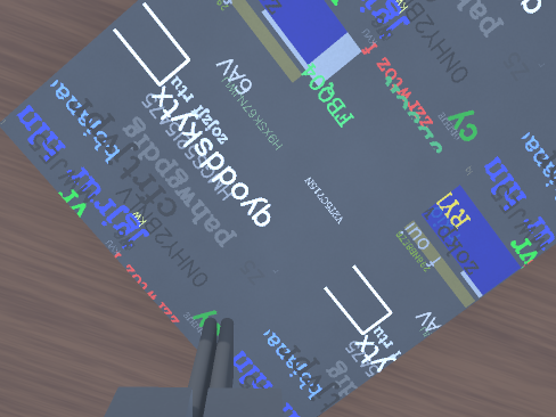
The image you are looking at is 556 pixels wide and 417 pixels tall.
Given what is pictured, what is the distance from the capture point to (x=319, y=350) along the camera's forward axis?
0.210 meters

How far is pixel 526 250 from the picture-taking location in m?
0.206

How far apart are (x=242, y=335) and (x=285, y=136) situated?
79 mm

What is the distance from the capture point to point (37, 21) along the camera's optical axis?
208 millimetres

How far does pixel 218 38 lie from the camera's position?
191 mm

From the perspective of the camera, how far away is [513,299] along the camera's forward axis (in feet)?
0.754

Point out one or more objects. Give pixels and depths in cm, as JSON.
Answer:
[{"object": "book", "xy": [342, 144], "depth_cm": 19.8}]

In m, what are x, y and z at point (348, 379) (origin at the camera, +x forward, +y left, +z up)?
(0.213, -0.028, -0.069)

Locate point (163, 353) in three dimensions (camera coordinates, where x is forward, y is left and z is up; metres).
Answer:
(0.230, 0.050, -0.063)

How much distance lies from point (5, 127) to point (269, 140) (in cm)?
9.6

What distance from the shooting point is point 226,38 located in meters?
0.191

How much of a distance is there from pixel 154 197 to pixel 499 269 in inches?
5.29

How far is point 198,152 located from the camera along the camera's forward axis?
197 millimetres

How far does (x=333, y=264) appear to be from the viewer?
205mm

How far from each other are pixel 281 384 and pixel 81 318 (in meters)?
0.090
